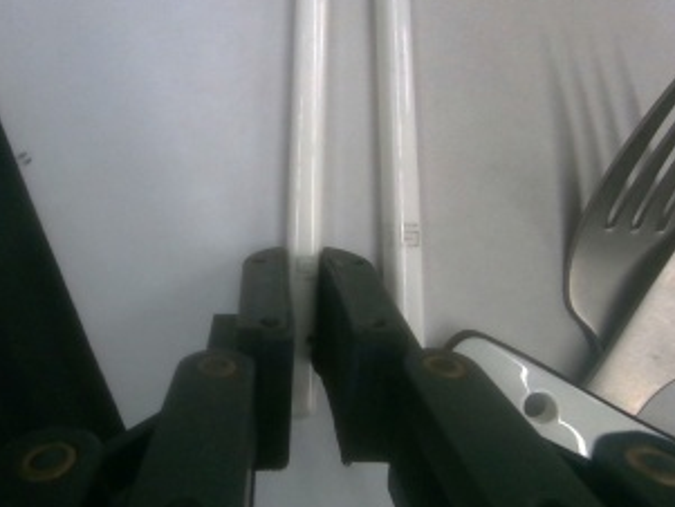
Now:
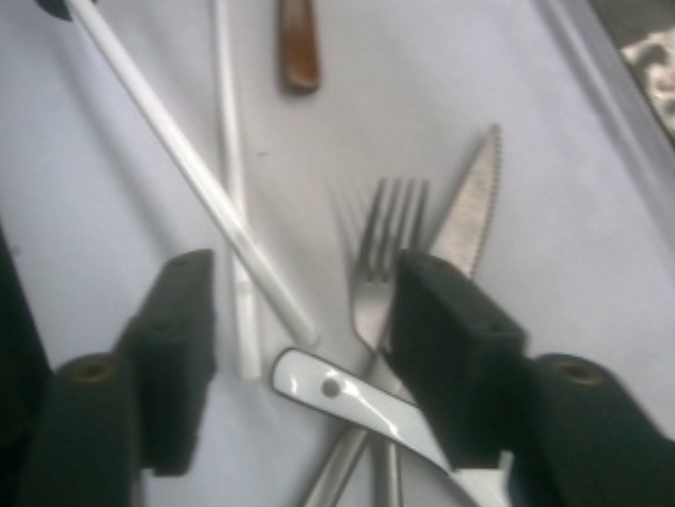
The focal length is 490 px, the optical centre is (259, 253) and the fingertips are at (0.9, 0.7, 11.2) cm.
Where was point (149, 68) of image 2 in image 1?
out of view
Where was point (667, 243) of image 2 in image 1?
out of view
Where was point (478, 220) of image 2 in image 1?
out of view
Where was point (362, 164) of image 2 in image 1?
[614, 15]
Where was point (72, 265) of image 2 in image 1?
[118, 185]
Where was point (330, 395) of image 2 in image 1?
[538, 418]
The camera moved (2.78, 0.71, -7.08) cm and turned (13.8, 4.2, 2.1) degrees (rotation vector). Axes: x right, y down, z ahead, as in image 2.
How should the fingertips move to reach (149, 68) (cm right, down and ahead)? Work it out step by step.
In image 1: out of view, so can't triangulate
Depth ~ 19.0 cm
Right of the camera = (x - centre x) * depth / focal length = (149 - 259) * 19.0 / 490 = -4.3 cm
Down from the camera = (y - centre y) * depth / focal length = (68 - 253) * 19.0 / 490 = -7.2 cm
Offset = (right, down, depth) - fingertips = (-4.3, -7.2, 19.0) - (0.9, 0.7, 11.2) = (-5.2, -7.9, 7.8) cm
Between the fingers? no
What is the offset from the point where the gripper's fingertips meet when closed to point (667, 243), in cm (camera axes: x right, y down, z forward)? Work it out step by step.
In image 1: out of view, so can't triangulate
Depth ~ 20.3 cm
Right of the camera ~ 17.1 cm
Down from the camera ~ -0.4 cm
Offset = (right, down, depth) - fingertips = (17.1, -0.4, 20.3) - (0.9, 0.7, 11.2) = (16.2, -1.1, 9.1) cm
Between the fingers? no
